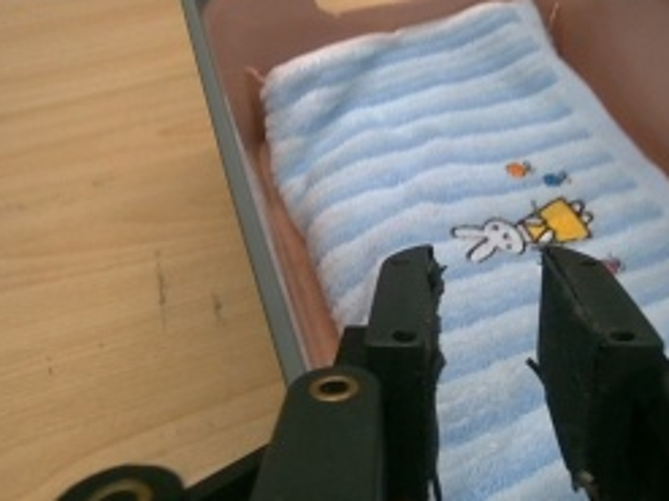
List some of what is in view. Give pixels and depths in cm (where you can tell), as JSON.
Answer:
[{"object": "towel", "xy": [505, 250], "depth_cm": 22.0}, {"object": "basket", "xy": [226, 169]}]

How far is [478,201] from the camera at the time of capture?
23.6 cm

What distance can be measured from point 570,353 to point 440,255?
137mm

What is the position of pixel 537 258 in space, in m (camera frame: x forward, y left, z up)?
(0.217, -0.078, -0.003)

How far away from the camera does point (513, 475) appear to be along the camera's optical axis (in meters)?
0.17

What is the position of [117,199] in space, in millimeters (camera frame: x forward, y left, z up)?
(293, 99, 24)

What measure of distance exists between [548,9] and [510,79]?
47mm

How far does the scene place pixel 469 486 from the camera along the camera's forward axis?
0.17 metres

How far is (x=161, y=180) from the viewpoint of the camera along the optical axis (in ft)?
0.98

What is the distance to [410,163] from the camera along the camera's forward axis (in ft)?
0.82

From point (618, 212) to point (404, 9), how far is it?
0.460 ft

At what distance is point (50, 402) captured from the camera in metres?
0.23

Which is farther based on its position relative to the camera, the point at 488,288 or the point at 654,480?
the point at 488,288

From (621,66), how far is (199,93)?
0.22 meters

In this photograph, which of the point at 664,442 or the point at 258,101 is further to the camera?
the point at 258,101

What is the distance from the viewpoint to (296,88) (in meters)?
0.27

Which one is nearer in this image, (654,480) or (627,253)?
(654,480)

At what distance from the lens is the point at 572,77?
273 mm
